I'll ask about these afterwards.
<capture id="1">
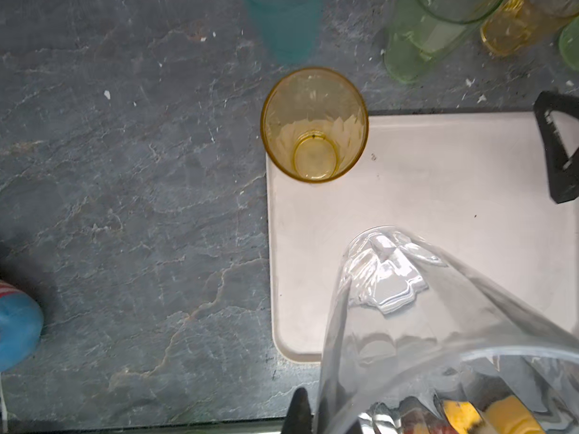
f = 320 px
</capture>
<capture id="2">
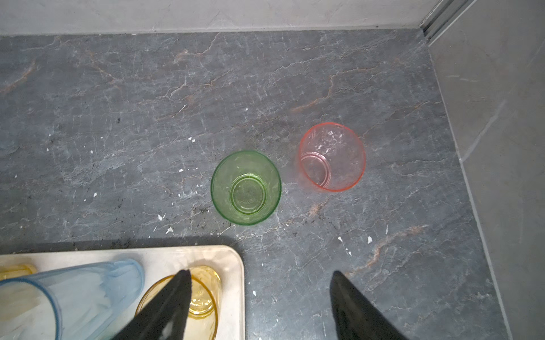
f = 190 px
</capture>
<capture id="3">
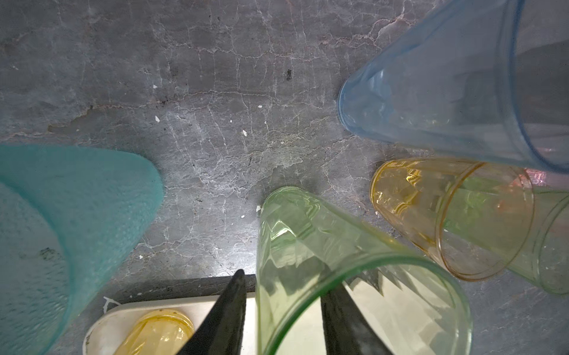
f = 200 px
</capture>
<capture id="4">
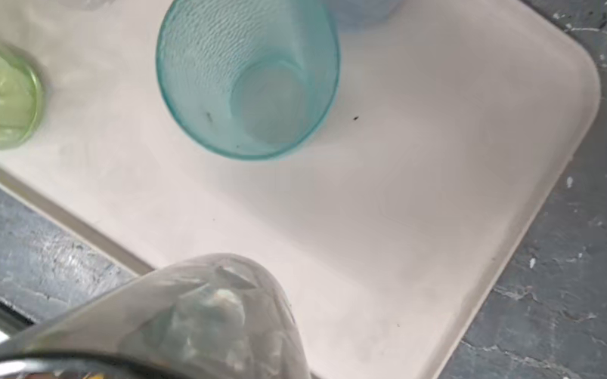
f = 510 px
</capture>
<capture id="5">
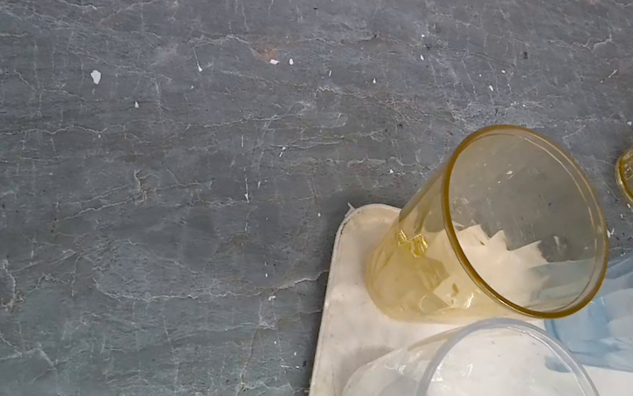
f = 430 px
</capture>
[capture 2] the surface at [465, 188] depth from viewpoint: 32.8 cm.
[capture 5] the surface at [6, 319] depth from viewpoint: 25.6 cm.
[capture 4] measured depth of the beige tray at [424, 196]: 33.4 cm.
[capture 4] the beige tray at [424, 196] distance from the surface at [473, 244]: 4.5 cm.
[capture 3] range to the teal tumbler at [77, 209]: 7.4 cm.
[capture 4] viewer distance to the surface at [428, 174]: 33.4 cm.
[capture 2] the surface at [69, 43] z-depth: 36.1 cm.
